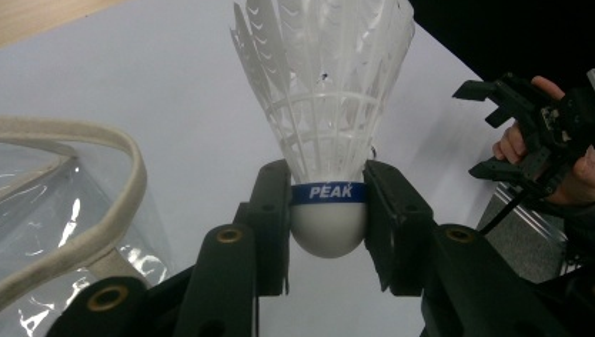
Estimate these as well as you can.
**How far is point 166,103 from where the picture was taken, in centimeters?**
33.3cm

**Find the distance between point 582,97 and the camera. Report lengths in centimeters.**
29.2cm

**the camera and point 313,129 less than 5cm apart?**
nope

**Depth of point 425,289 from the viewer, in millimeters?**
75mm

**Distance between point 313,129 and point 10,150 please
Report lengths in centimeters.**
31.9cm

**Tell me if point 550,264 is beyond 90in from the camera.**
nope

